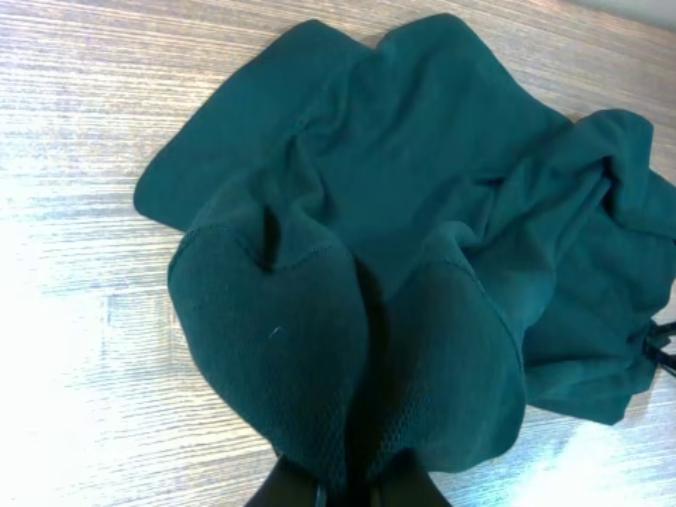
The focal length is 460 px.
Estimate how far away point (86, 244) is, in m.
0.27
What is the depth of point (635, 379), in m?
0.40
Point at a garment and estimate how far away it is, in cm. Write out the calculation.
Position in the image: (386, 178)
Edges: (234, 75), (610, 422)
Apparent size = sqrt((610 - 234)**2 + (422 - 75)**2) = 512 px
Physical size ~ 41.2 cm
Distance from the camera = focal length * physical size / apparent size = 460 * 41.2 / 512 = 37.0 cm
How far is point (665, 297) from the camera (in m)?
0.44
